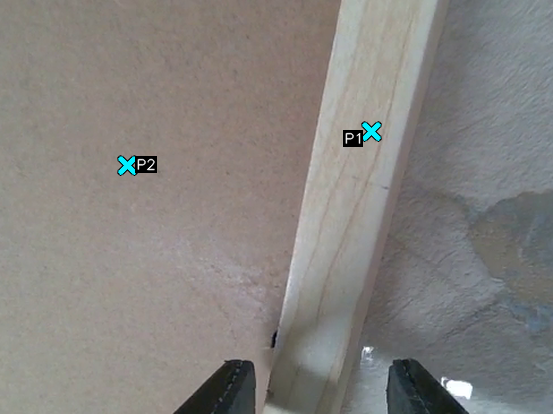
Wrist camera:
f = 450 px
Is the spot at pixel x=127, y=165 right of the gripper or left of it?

left

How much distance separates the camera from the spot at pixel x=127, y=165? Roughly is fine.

11 cm

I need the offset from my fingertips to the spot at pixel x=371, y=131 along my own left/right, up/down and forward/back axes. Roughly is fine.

1 cm right, 5 cm up, 0 cm forward

